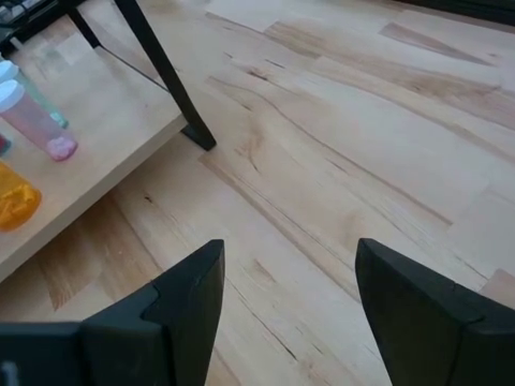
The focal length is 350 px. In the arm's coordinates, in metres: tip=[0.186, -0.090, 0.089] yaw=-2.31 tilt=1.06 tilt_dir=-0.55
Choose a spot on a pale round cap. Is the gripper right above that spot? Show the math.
Pale round cap: at (3, 71)
Where the gripper would land: (338, 342)
Error right in the image ≈ -0.203 m
Error up in the image ≈ 0.179 m
Image right, in the arm's axes = (cos(yaw), sin(yaw)) = (cos(-2.31), sin(-2.31)) = (-0.674, -0.739)
Image up, in the arm's axes = (-sin(yaw), cos(yaw)) = (0.739, -0.674)
Move = error right * image right + error up * image up = -0.203 * (-0.674, -0.739) + 0.179 * (0.739, -0.674) = (0.269, 0.029) m
New position = tip + move = (0.186, -0.090) + (0.269, 0.029) = (0.455, -0.061) m
Length of the move = sqrt(0.269^2 + 0.029^2) = 0.271 m
Lined up (within 0.02 m)? 0.271 >= 0.02, so no
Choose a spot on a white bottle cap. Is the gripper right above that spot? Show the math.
White bottle cap: at (3, 97)
Where the gripper would land: (338, 342)
Error right in the image ≈ -0.187 m
Error up in the image ≈ 0.144 m
Image right, in the arm's axes = (cos(yaw), sin(yaw)) = (cos(-2.31), sin(-2.31)) = (-0.674, -0.739)
Image up, in the arm's axes = (-sin(yaw), cos(yaw)) = (0.739, -0.674)
Move = error right * image right + error up * image up = -0.187 * (-0.674, -0.739) + 0.144 * (0.739, -0.674) = (0.232, 0.041) m
New position = tip + move = (0.186, -0.090) + (0.232, 0.041) = (0.418, -0.049) m
Length of the move = sqrt(0.232^2 + 0.041^2) = 0.236 m
Lined up (within 0.02 m)? 0.236 >= 0.02, so no
